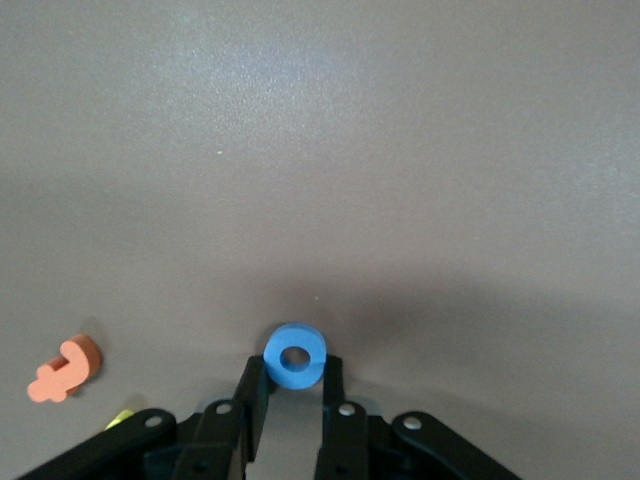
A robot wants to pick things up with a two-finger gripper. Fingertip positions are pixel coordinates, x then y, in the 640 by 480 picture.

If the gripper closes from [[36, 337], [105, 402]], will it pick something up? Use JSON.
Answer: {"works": true}

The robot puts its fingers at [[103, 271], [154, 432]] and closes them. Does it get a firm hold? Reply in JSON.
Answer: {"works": false, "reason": "misses"}

